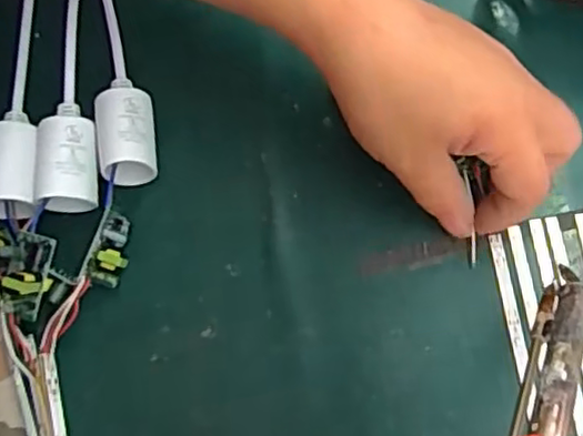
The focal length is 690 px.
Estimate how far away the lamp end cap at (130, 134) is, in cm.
34.7
